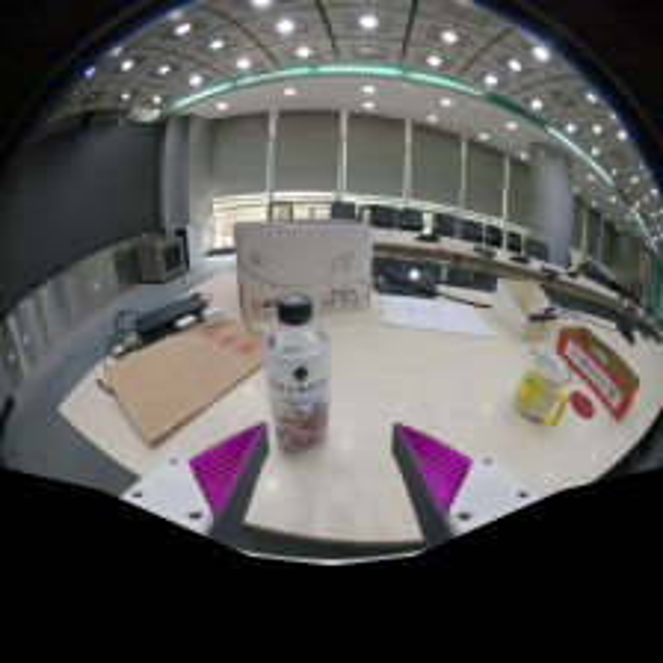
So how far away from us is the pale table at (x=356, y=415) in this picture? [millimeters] 350
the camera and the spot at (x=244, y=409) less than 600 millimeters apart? Yes
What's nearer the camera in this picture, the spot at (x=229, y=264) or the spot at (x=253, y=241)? spot at (x=253, y=241)
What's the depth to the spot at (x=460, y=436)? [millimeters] 310
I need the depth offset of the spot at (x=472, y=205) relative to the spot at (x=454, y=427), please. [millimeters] 4473
